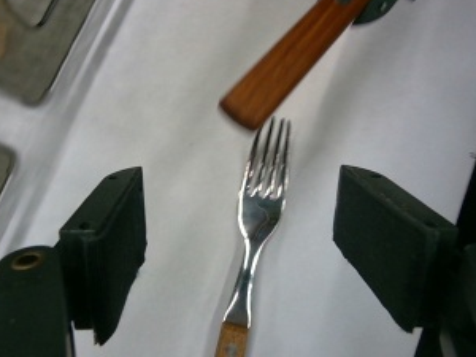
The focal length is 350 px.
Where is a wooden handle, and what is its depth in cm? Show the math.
Pixel: (259, 91)
Opposite edges: (289, 30), (318, 59)
Size in the image = √((318 - 289)² + (59 - 30)²) = 41 px
Physical size ≈ 1.4 cm
Distance = focal length · physical size / size in the image = 350 · 1.4 / 41 = 12.0 cm
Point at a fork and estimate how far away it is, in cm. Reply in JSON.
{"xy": [267, 170], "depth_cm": 18.9}
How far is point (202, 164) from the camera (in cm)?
19.4
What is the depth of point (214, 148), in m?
0.195
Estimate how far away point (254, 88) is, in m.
0.110
